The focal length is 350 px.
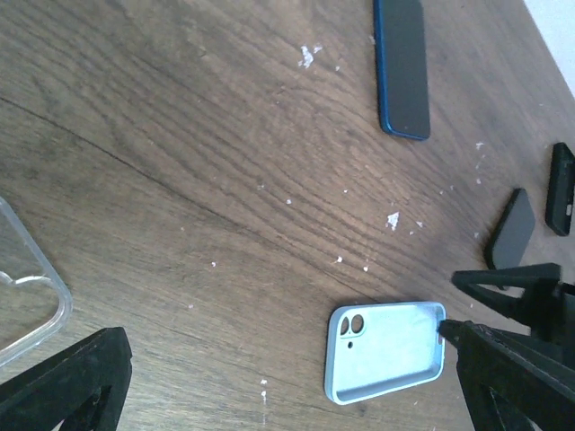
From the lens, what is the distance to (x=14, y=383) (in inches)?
2.49

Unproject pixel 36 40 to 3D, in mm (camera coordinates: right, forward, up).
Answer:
(-126, 173, 88)

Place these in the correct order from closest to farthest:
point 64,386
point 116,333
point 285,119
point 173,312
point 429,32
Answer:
point 64,386 < point 116,333 < point 173,312 < point 285,119 < point 429,32

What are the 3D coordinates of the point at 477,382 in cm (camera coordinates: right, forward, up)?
(4.5, 8.5, -4.0)

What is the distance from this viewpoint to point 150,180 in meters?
0.20

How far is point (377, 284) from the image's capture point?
317mm

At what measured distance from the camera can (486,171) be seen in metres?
0.45

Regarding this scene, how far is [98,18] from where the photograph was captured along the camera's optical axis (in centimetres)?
18.9

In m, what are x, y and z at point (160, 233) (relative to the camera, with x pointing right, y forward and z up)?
(-0.077, 0.206, -0.009)

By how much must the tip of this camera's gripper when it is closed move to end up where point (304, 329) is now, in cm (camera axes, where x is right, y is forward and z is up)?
(0.9, 17.2, -4.9)

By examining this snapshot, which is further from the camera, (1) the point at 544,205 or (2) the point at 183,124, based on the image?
(1) the point at 544,205

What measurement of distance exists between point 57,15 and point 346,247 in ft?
0.79

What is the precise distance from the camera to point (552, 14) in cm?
54.1

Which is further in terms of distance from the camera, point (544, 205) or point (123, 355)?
point (544, 205)

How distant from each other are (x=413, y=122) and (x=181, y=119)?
226mm

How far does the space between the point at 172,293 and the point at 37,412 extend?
0.490ft

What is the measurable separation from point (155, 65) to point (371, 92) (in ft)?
0.63

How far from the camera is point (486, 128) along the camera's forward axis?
448 millimetres

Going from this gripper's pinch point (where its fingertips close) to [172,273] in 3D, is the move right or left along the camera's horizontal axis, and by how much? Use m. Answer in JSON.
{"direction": "left", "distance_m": 0.071}

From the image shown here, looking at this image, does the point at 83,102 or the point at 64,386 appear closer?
the point at 64,386

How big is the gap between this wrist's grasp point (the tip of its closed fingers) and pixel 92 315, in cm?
13.9

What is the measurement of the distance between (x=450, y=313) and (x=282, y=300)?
23.1 cm

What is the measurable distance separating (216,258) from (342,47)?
208mm

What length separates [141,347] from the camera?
198mm

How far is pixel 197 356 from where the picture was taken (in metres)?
0.22

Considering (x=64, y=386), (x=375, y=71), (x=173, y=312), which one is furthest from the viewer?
(x=375, y=71)

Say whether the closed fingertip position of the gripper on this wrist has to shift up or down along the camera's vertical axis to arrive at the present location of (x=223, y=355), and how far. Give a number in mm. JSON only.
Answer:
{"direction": "down", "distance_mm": 54}
